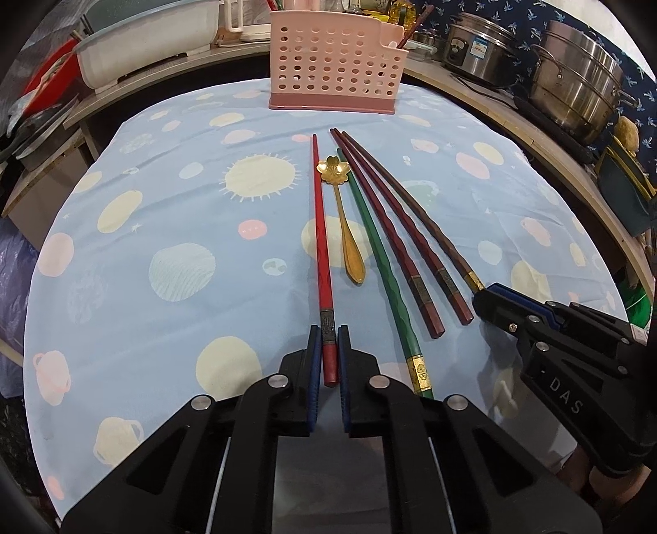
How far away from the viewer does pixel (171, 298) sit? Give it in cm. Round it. 13 cm
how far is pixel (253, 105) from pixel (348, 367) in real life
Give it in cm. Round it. 36 cm
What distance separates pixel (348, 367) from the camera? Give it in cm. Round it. 8 cm
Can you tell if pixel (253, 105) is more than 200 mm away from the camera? Yes
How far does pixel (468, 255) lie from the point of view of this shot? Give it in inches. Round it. 7 in
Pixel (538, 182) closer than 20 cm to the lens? No
